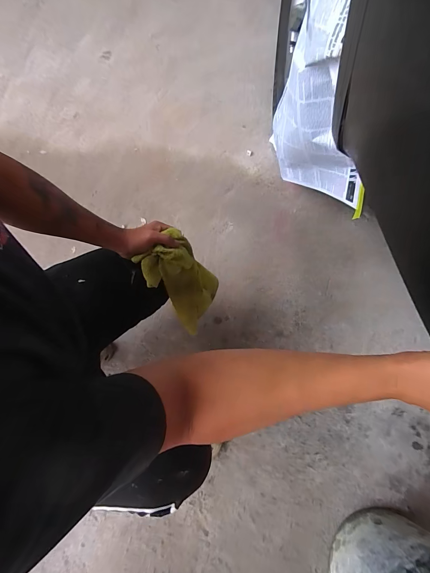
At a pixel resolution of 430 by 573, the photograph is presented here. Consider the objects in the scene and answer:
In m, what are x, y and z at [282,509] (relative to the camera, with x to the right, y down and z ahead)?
(0.167, 0.548, 0.660)

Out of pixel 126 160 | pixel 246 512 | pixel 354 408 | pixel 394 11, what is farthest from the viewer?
pixel 126 160

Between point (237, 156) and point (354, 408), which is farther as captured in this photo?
point (237, 156)

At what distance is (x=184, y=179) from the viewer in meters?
0.999

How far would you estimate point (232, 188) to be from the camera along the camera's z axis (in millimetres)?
991

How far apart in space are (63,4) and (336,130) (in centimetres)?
140.6

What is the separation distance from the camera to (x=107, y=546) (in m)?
0.648

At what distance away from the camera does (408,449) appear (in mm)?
694

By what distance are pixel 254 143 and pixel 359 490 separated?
3.684 feet

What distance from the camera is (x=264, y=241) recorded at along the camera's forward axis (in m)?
0.911

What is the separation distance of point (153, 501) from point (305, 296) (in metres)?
0.663

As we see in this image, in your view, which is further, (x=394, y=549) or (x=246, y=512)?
(x=246, y=512)

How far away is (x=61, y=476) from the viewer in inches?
8.25

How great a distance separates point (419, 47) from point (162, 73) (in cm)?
102.2

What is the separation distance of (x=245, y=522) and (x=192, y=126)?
4.125 feet

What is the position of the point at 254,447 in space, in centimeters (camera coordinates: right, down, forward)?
(10.6, 42.3, 71.4)

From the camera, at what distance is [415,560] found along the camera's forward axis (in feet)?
1.435

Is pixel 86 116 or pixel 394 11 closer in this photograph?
pixel 394 11

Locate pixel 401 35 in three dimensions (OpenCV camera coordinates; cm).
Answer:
(32.9, -44.1, 49.3)

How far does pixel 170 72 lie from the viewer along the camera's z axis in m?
1.184

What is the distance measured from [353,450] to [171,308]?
24.81 inches

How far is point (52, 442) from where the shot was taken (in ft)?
0.738

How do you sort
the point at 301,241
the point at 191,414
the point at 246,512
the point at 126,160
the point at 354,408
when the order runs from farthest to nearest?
the point at 126,160 → the point at 301,241 → the point at 354,408 → the point at 246,512 → the point at 191,414
